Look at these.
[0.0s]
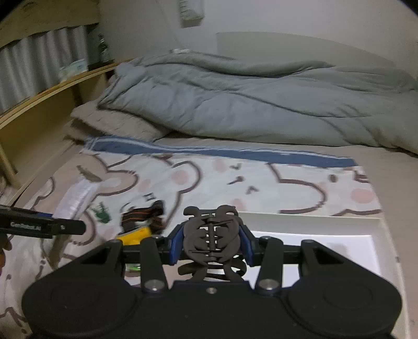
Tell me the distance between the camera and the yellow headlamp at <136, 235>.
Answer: 33.0 cm
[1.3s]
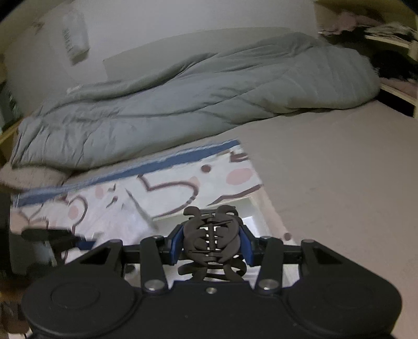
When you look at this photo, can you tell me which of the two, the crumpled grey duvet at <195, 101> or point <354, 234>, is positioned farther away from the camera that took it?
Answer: the crumpled grey duvet at <195, 101>
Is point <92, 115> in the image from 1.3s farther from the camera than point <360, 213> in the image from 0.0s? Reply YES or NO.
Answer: YES
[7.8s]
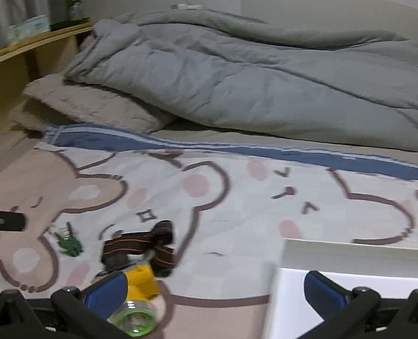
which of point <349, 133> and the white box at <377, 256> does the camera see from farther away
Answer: point <349, 133>
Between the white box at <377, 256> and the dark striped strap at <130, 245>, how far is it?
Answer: 29.7 cm
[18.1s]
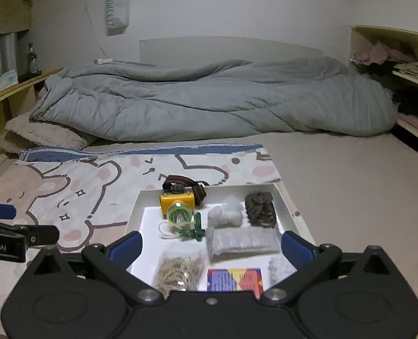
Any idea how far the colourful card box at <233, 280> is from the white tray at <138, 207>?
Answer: 26.3 cm
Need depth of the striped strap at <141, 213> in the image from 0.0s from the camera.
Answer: 37.0 cm
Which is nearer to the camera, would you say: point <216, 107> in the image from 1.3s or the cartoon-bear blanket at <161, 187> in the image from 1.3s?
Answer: the cartoon-bear blanket at <161, 187> in the image from 1.3s
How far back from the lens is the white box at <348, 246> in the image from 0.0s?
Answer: 29.6 cm
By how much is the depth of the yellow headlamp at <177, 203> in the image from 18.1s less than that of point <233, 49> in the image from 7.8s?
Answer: 31.2 cm
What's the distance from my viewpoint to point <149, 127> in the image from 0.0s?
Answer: 71.2 cm
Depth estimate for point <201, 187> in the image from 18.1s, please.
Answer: 48.1 cm
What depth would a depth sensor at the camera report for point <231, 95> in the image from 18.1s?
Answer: 84.9 cm
